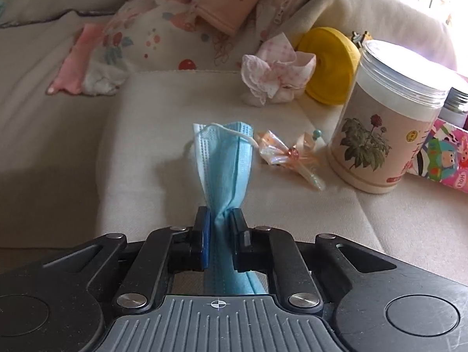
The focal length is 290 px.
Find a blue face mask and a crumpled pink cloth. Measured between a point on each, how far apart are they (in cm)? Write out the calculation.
Blue face mask: at (226, 156), depth ≈ 18.4 cm
Crumpled pink cloth: at (275, 74), depth ≈ 26.9 cm
Difference in the image plane ≈ 8.9 cm
Depth difference = 26.9 - 18.4 = 8.5 cm
Straight-line distance = √(difference in the image plane² + depth difference²) = √(8.9² + 8.5²) = 12.3 cm
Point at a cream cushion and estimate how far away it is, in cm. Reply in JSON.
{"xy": [154, 105], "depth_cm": 27.3}
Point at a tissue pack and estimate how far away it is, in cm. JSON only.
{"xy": [455, 160], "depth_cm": 20.3}
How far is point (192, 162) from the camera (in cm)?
22.1
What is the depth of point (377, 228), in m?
0.184
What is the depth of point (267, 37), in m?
0.332
